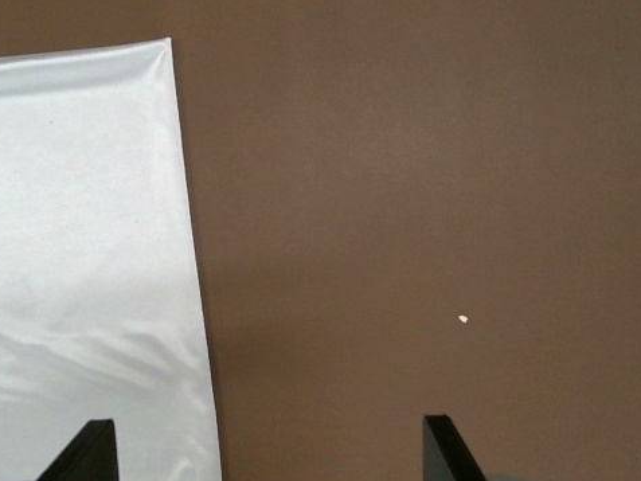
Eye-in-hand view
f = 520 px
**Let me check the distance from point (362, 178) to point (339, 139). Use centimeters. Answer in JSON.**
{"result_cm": 5.1}

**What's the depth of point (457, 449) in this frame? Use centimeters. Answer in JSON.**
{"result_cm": 12.8}

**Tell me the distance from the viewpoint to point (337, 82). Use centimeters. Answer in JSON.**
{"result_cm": 58.8}

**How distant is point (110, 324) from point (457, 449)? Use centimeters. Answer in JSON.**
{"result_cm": 55.2}

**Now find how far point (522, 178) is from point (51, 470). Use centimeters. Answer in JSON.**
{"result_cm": 57.8}

